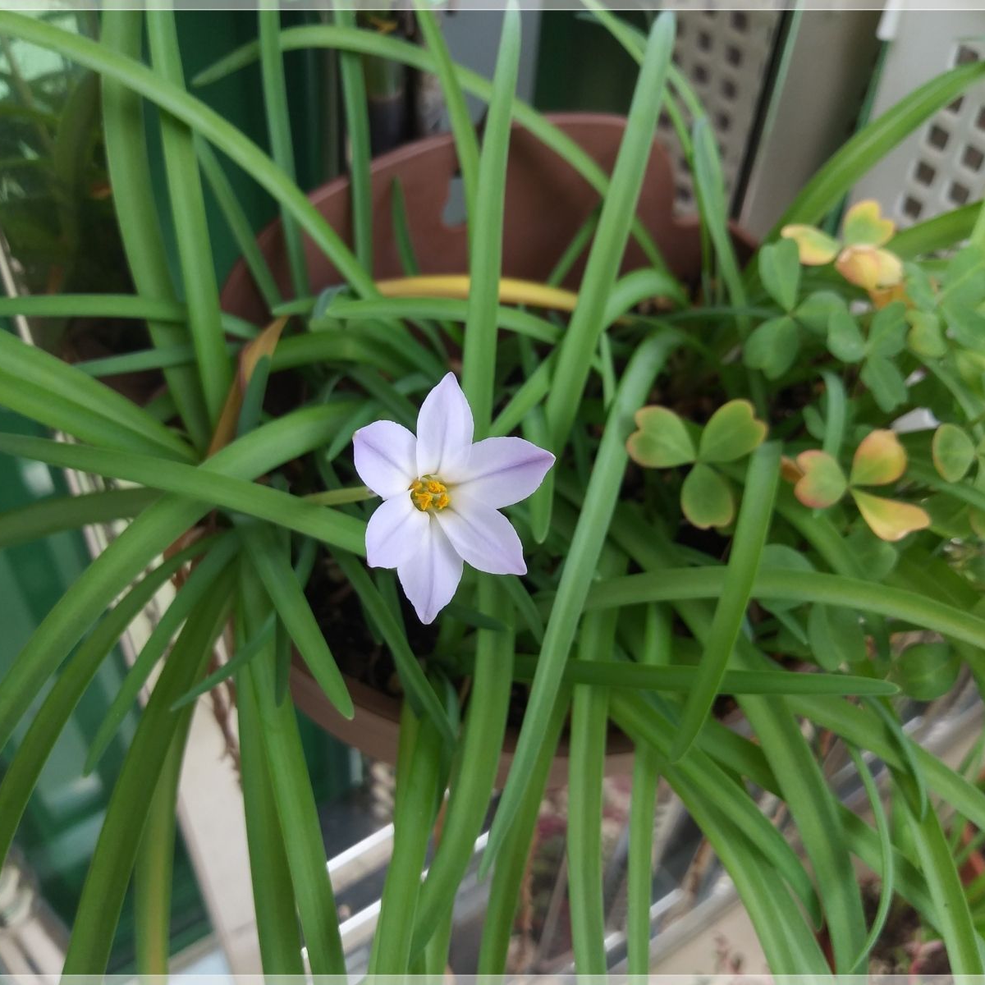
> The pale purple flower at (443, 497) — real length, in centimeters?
The maximum extent of the pale purple flower at (443, 497) is roughly 3.5 cm.
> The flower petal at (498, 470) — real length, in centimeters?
The maximum extent of the flower petal at (498, 470) is roughly 1.6 cm.
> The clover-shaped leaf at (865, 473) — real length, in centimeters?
The maximum extent of the clover-shaped leaf at (865, 473) is roughly 2.9 cm.
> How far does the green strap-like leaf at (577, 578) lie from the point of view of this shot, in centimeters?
The image puts the green strap-like leaf at (577, 578) at a depth of 23.2 cm.
